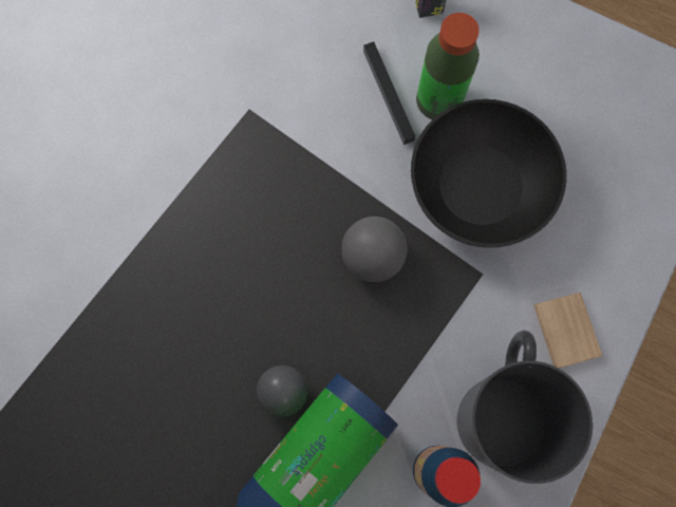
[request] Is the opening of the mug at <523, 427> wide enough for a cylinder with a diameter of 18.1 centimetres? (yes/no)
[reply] No.
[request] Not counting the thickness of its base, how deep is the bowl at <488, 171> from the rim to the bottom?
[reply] Approximately 3.7 centimetres.
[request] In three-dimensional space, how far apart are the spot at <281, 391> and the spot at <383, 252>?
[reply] Approximately 14.1 centimetres.
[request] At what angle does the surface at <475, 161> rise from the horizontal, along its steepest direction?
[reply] Approximately 0 degrees.
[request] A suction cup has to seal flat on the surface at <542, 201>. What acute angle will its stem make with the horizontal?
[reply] Approximately 39 degrees.
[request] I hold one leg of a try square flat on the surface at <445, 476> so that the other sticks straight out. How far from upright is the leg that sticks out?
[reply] Approximately 1 degree.
